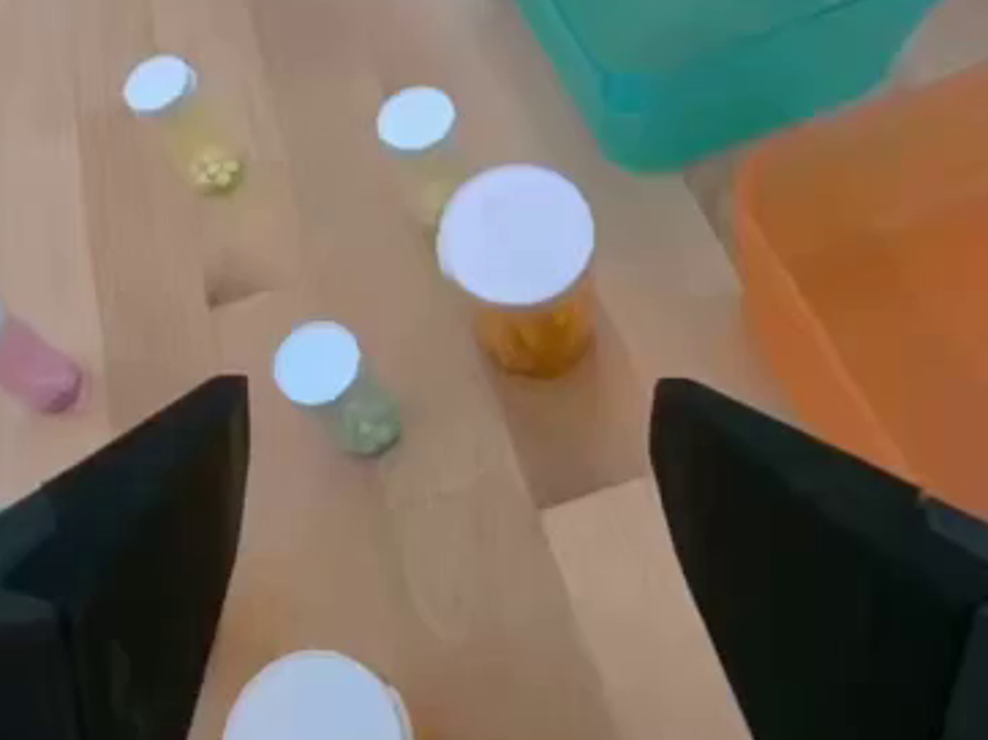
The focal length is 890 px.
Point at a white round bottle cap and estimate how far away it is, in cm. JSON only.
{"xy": [417, 112], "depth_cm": 29.1}
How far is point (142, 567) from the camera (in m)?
0.07
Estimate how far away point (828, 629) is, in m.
0.07
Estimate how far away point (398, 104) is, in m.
0.29
